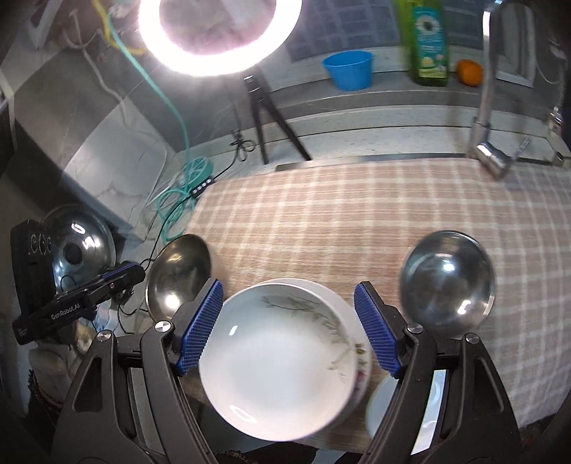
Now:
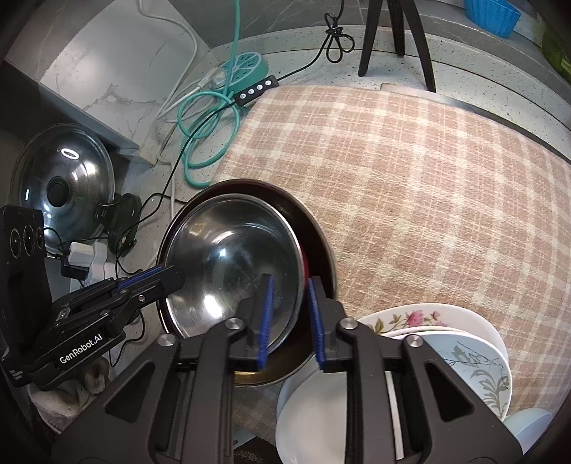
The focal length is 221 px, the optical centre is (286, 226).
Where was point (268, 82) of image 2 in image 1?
[209, 180]
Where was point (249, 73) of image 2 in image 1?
[200, 174]
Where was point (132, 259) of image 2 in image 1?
[130, 305]
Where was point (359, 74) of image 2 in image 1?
[264, 163]
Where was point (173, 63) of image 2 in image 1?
[151, 166]
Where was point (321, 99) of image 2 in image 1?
[234, 188]
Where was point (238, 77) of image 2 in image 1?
[193, 177]
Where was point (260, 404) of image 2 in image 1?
hidden
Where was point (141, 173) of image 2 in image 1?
[134, 247]
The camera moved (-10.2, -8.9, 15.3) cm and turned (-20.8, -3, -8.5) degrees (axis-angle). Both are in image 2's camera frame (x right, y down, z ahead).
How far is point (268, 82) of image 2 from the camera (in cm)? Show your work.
In image 1: (209, 180)
Lens distortion: too large to triangulate
Depth ≈ 27.1 cm
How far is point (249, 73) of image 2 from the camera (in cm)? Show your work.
In image 1: (200, 174)
Lens distortion: too large to triangulate
Depth ≈ 30.7 cm
